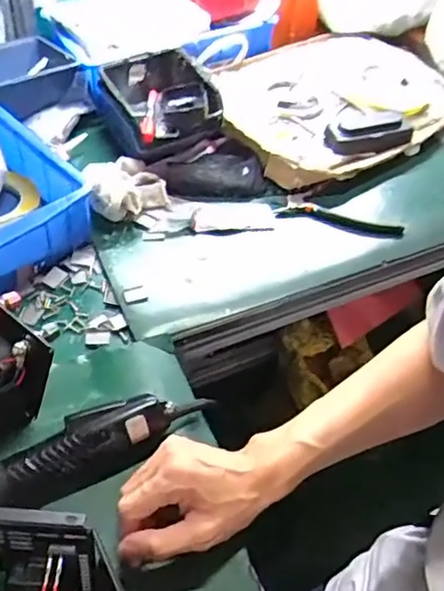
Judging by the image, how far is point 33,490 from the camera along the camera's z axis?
18.42 inches

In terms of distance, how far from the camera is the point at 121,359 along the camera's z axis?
570mm

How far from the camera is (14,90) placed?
73.2cm

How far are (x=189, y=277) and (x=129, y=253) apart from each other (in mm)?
75

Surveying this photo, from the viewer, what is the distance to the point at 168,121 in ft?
2.310

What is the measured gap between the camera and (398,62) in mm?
819

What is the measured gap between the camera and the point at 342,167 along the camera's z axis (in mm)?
720

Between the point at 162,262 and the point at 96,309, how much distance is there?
8.7 centimetres

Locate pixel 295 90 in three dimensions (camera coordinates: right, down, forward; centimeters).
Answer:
(9.7, -27.2, 80.7)

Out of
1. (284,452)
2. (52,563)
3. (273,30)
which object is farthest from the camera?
(273,30)

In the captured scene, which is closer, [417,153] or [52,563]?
[52,563]

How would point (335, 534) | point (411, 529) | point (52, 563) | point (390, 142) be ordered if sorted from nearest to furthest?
point (52, 563) → point (411, 529) → point (390, 142) → point (335, 534)

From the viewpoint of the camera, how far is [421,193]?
0.719 m

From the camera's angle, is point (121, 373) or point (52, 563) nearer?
point (52, 563)

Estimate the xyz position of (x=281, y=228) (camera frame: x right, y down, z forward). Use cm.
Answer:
(6.6, -7.6, 68.6)

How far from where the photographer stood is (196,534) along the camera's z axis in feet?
1.401

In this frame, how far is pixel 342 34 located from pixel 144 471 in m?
0.713

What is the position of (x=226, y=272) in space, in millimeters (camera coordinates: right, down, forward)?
(4, -25, 658)

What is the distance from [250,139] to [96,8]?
35.6cm

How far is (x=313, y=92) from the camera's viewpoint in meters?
0.805

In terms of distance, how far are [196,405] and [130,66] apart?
0.456m

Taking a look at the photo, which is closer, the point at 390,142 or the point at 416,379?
the point at 416,379

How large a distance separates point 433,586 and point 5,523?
1.030 ft
